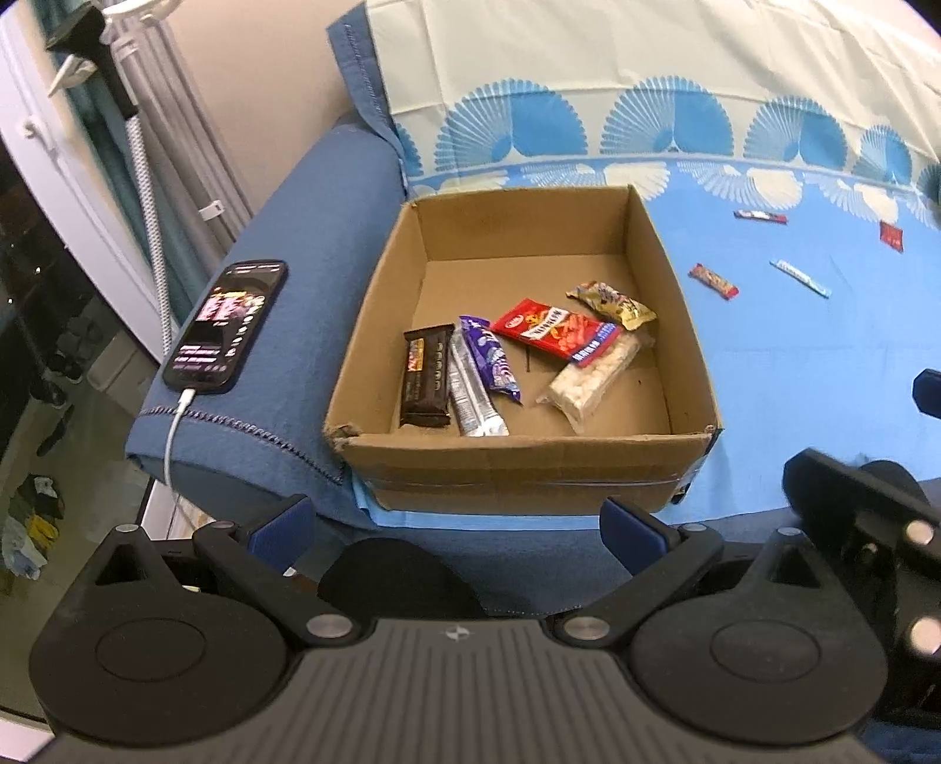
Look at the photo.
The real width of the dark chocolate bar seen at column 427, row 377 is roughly 4.5 cm.
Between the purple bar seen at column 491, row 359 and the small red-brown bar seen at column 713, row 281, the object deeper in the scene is the small red-brown bar.
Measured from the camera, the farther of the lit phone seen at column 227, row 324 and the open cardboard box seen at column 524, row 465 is the lit phone.
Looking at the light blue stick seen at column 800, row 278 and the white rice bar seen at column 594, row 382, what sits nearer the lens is the white rice bar.
